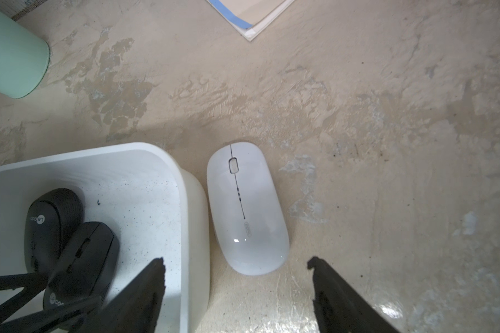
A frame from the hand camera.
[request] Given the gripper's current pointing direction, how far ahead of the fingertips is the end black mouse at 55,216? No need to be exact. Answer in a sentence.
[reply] The axial distance from the jaws to the end black mouse at 55,216 is 4 inches.
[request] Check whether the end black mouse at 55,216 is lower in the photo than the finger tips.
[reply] No.
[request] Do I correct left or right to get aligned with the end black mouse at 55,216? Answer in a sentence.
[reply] The end black mouse at 55,216 lies to the gripper's left.
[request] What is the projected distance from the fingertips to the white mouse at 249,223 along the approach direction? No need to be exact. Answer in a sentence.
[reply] In the pointing direction, the distance still to close between the jaws and the white mouse at 249,223 is 2 inches.
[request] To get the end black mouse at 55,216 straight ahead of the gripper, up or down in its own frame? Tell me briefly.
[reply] Move the gripper down.
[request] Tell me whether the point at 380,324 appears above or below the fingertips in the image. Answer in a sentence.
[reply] In the image, the point at 380,324 is below the fingertips.
